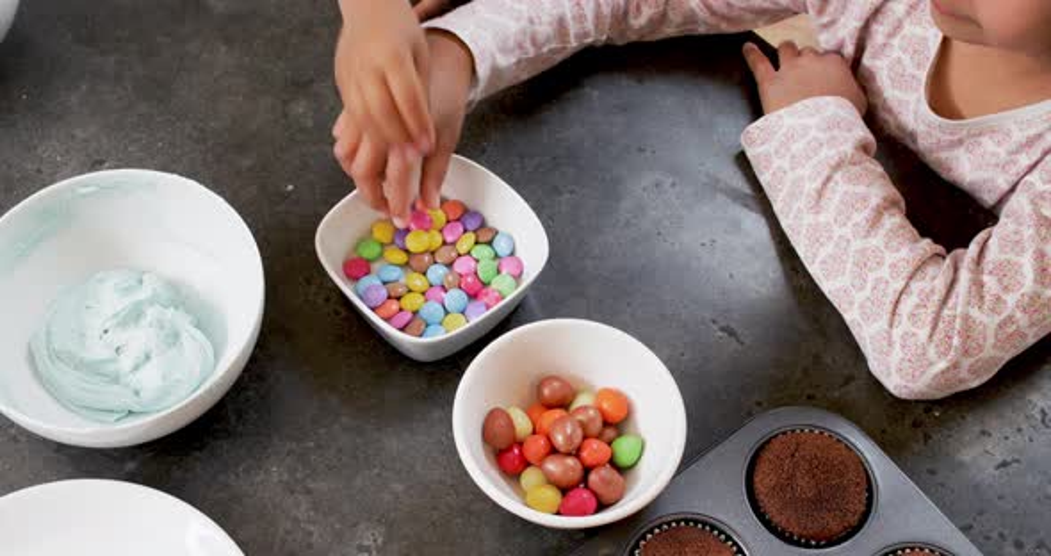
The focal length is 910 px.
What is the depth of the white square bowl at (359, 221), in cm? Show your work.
Endpoints: (358, 312), (510, 186)
Physical size ≈ 16.8 cm
Apparent size = √((510 − 358)² + (312 − 186)²) = 197 px
Depth = focal length × physical size / apparent size = 910 × 16.8 / 197 = 77.6 cm
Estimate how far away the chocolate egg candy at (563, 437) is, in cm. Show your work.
Endpoints: (568, 414), (568, 454)
Physical size ≈ 3.0 cm
Apparent size = 454 − 414 = 40 px
Depth = focal length × physical size / apparent size = 910 × 3.0 / 40 = 68.2 cm
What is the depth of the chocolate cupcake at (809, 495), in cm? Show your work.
Endpoints: (749, 485), (871, 485)
Physical size ≈ 9.3 cm
Apparent size = 871 − 749 = 122 px
Depth = focal length × physical size / apparent size = 910 × 9.3 / 122 = 69.4 cm
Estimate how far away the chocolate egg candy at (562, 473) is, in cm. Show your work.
Endpoints: (541, 469), (584, 470)
Physical size ≈ 3.2 cm
Apparent size = √((584 − 541)² + (470 − 469)²) = 43 px
Depth = focal length × physical size / apparent size = 910 × 3.2 / 43 = 67.7 cm
